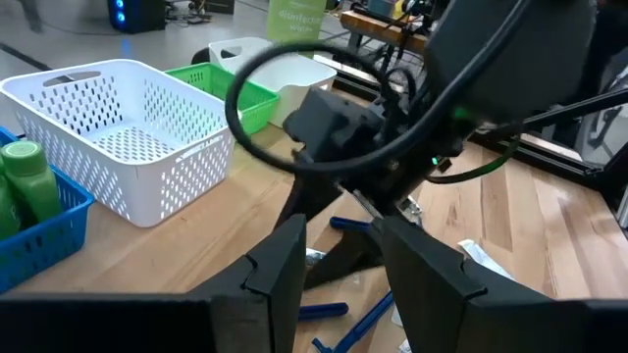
Input: The green bottle at <29, 173>, left of the hand or right of it?
Output: Left
Input: How far forward along the gripper's axis does the green bottle at <29, 173> sit relative to the gripper's fingertips (inches)?
Output: 4.3 inches
